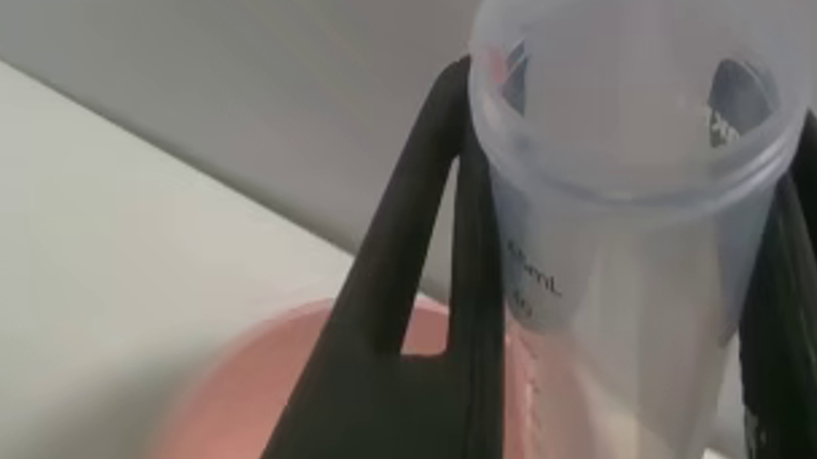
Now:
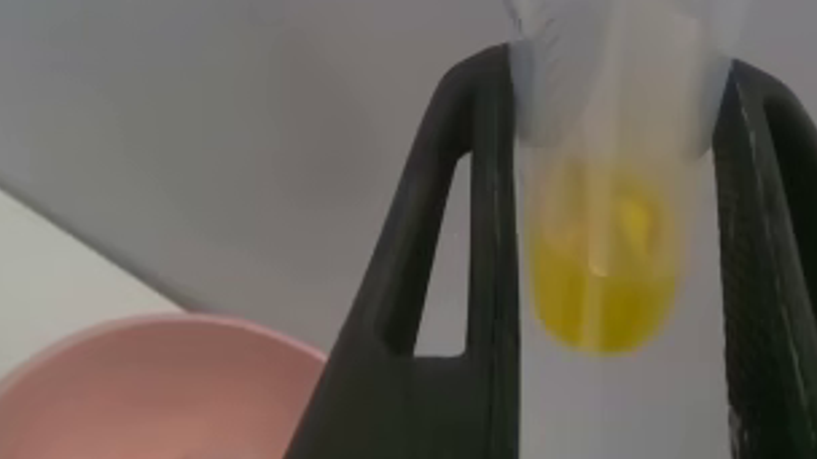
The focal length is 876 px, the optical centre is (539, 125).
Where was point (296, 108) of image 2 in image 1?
[432, 41]
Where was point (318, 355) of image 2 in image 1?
hidden
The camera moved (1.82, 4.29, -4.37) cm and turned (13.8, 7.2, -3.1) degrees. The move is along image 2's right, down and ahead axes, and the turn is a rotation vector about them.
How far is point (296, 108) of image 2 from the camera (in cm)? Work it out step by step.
In image 1: (432, 41)
Lens distortion: small
Without the rotation = (432, 41) rotated by (-13.8, -7.2, 3.1) degrees = (316, 245)
Disparity in y = 245 − 108 = 137 px
Pixels from centre = 245 − 125 = 120 px
Depth = (focal length × move down − pixels from centre × move ahead) ÷ disparity = (876 × 4.29 − 120 × (-4.37)) ÷ 137 = (3758.04 − (-524.4)) ÷ 137 = 4282.44 ÷ 137 = 31.3 cm
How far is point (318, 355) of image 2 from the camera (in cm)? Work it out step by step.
In image 1: hidden, so can't triangulate
Estimated depth ≈ 28.6 cm
